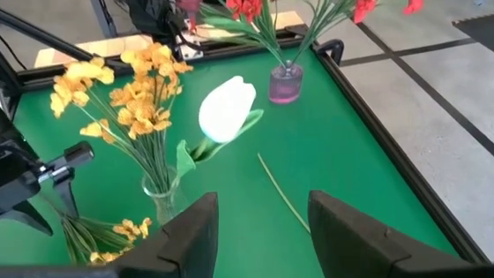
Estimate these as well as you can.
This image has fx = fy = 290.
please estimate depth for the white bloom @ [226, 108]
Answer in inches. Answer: I'd estimate 7.5 inches.
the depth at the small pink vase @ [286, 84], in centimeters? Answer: The small pink vase @ [286, 84] sits about 57.6 centimeters away.
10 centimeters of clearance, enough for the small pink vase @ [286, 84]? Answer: Yep.
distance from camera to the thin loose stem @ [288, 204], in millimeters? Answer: It's about 476 millimeters away.
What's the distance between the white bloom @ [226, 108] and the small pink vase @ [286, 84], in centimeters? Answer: Approximately 41.7 centimeters.
